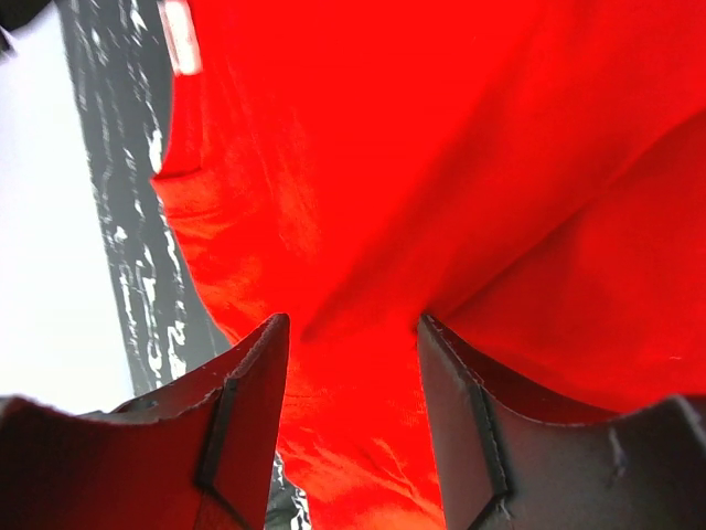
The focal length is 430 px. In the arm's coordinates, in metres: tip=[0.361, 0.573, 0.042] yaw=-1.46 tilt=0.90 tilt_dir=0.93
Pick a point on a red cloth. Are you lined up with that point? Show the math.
Red cloth: at (481, 165)
Going straight down, the gripper lands at: (388, 309)
Offset right in the image ≈ 0.033 m
Offset up in the image ≈ 0.055 m
Image right, in the arm's axes = (cos(yaw), sin(yaw)) = (cos(-1.46), sin(-1.46)) = (0.111, -0.994)
Image up, in the arm's axes = (-sin(yaw), cos(yaw)) = (0.994, 0.111)
Move = offset right * image right + offset up * image up = 0.033 * (0.111, -0.994) + 0.055 * (0.994, 0.111) = (0.058, -0.027) m
Goal = tip + move = (0.361, 0.573) + (0.058, -0.027) = (0.419, 0.546) m
Distance to move = sqrt(0.058^2 + (-0.027)^2) = 0.064 m
Lined up (within 0.02 m)? 0.064 >= 0.02, so no
